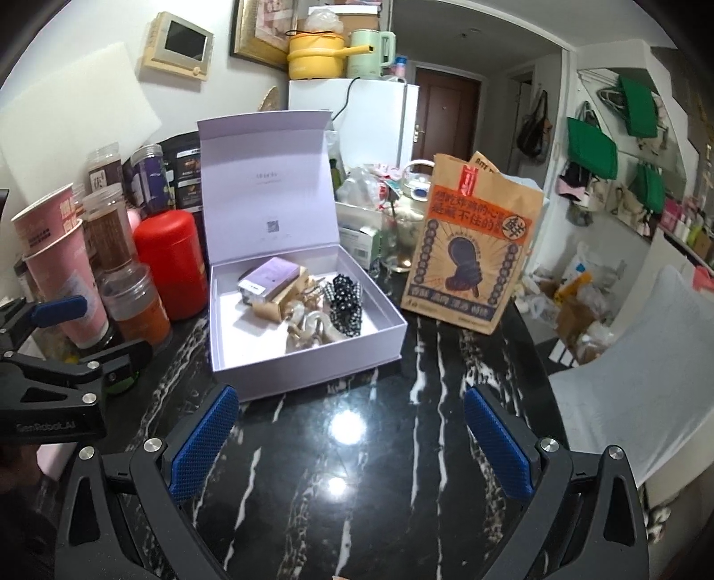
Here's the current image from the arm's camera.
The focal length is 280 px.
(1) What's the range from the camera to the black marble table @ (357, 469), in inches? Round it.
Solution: 9 in
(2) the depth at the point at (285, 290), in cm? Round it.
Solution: 38 cm
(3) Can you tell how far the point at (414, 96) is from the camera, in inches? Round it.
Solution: 32 in
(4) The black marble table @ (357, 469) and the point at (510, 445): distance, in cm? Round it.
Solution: 20 cm
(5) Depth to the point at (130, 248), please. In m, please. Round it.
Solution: 0.26 m
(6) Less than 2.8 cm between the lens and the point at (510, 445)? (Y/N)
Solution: N
